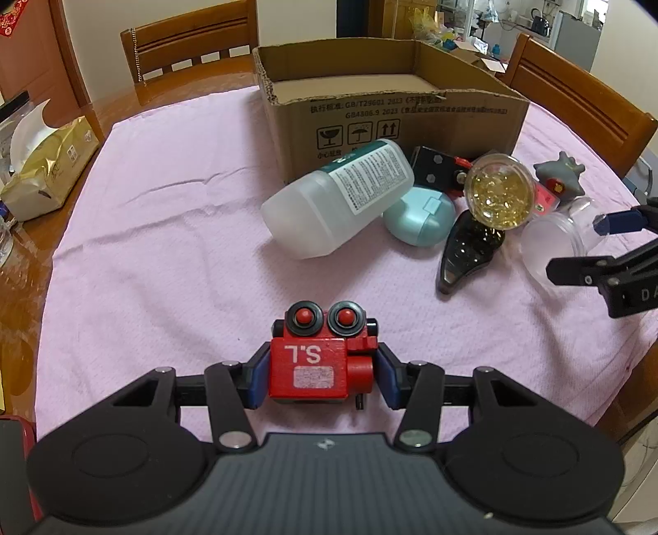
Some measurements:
### The camera defines the axes x right, y down, z forward. What's the position of the red toy engine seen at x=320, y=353 relative to it in centimetres?
(-0.2, 3.4, 13.3)

